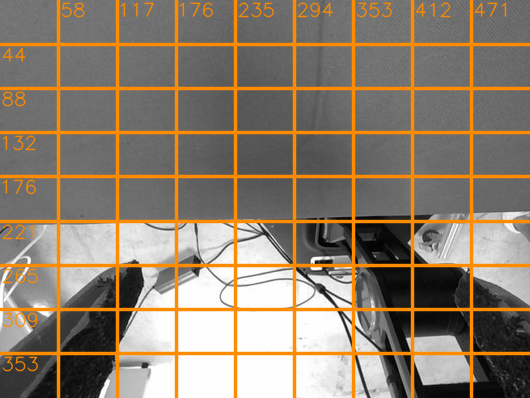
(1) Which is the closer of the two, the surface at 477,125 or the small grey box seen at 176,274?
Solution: The nearer one is the surface at 477,125.
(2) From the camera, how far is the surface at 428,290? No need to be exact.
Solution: Maybe 52 cm.
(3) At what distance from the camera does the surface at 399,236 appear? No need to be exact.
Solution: Approximately 92 cm.
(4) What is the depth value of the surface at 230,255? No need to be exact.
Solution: Roughly 135 cm.
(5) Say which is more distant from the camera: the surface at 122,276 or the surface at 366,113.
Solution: Farther: the surface at 366,113
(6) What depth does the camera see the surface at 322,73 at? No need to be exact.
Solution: That's 20 cm.
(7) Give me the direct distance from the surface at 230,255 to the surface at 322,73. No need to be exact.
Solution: Around 120 cm.
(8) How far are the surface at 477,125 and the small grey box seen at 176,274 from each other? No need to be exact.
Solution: The distance is about 129 cm.
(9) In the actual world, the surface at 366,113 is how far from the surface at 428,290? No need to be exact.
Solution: Roughly 42 cm.
